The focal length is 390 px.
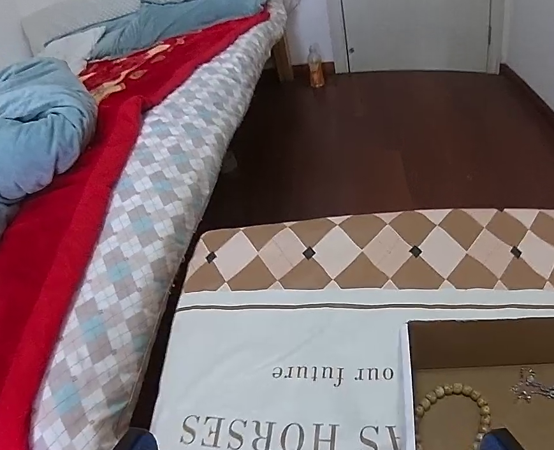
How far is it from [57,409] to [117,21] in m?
2.054

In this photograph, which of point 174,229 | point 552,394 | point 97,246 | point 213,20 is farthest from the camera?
point 213,20

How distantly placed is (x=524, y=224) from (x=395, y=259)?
18.0cm

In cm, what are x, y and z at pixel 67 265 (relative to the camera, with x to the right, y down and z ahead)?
(-27.3, 3.8, 45.7)

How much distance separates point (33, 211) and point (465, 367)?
693 mm

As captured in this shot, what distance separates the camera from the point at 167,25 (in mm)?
1564

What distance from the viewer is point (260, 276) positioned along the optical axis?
1.422 ft

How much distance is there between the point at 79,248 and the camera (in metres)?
0.485

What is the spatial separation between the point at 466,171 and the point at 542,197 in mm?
279

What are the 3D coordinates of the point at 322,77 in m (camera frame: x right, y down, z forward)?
(0.223, -0.798, 1.980)

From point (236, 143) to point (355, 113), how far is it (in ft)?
1.736

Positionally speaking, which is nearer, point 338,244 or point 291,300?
point 291,300

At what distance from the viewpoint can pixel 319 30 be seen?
6.316 feet

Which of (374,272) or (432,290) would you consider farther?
(374,272)

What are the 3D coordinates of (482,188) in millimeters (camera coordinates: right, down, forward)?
(660, -148, 1157)

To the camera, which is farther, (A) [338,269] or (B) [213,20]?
(B) [213,20]

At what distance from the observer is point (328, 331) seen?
0.361 m

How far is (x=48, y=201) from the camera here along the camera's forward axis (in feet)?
1.988

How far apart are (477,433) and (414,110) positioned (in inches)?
62.75

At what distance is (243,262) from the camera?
17.89 inches

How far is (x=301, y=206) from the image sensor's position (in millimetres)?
1234

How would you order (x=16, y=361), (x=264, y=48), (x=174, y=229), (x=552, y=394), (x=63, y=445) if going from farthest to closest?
(x=264, y=48), (x=174, y=229), (x=16, y=361), (x=63, y=445), (x=552, y=394)

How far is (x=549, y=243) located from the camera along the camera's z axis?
0.388m
